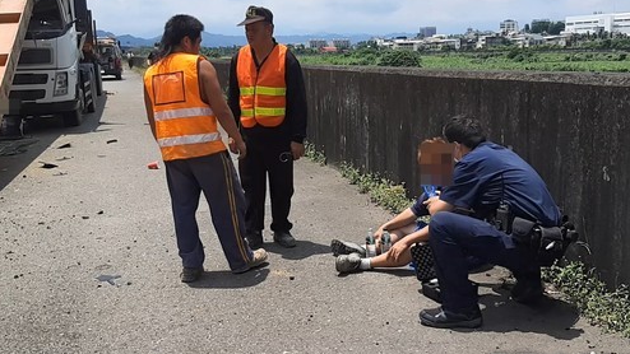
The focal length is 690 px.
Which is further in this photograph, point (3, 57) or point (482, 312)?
point (3, 57)

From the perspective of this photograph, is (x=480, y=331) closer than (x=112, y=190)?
Yes

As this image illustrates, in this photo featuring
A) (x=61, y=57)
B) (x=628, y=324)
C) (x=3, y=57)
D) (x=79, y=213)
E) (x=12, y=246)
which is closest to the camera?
(x=628, y=324)

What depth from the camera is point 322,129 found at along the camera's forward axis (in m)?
10.2

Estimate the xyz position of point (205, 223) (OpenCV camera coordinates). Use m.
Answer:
(-1.08, 0.46, 6.94)

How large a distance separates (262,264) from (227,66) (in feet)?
43.5

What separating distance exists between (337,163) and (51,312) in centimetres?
543

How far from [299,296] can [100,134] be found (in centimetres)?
1051

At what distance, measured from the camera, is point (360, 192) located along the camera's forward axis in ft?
26.8

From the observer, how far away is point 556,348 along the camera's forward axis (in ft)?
12.8

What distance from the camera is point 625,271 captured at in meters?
4.15

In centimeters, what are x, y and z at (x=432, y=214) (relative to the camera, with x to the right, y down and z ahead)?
(75, 24, 435)

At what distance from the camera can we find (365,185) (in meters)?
8.20

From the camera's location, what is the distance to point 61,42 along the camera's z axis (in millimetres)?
14241

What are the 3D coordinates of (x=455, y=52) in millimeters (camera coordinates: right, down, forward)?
(14407, -12714, 70242)

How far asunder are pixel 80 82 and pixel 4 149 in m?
5.01

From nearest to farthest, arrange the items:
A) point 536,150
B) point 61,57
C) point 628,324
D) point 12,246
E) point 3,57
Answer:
1. point 628,324
2. point 536,150
3. point 12,246
4. point 3,57
5. point 61,57

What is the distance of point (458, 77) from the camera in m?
6.22

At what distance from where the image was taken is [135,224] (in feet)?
23.0

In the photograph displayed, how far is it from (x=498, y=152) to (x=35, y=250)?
418 centimetres

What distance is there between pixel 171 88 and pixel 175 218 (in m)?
0.99

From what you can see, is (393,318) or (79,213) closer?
(393,318)

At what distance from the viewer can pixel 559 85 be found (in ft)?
15.4
